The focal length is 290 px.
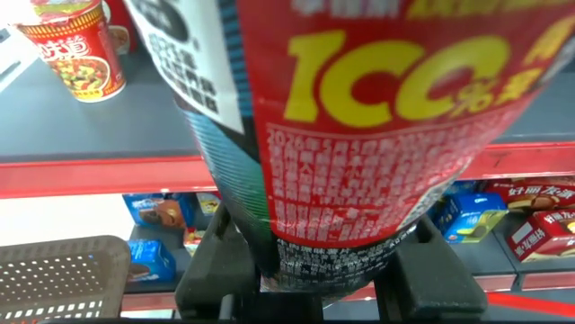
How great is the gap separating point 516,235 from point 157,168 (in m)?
0.67

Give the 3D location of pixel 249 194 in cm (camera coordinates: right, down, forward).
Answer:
(-0.7, 0.5, 5.1)

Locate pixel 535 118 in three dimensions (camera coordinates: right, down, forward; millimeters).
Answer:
(280, -53, 327)

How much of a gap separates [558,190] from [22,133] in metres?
0.87

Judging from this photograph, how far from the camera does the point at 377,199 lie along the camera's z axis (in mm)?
47

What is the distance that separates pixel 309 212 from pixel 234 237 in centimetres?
3.5

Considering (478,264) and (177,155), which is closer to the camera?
(177,155)

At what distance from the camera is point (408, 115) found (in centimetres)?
3.5

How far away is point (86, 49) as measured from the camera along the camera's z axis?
29.6 centimetres

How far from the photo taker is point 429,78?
32 millimetres

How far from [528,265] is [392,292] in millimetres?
689

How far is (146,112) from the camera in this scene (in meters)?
0.31

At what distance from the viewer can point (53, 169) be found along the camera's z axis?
0.912 ft

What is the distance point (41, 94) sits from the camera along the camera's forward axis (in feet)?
1.10

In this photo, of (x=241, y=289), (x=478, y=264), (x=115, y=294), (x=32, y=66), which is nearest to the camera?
(x=241, y=289)

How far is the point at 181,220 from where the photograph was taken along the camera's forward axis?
24.77 inches

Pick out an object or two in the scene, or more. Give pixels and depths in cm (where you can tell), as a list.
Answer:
- red snack can (360,135): 3.7 cm
- mesh basket (54,275)

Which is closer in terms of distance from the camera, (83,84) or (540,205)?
(83,84)
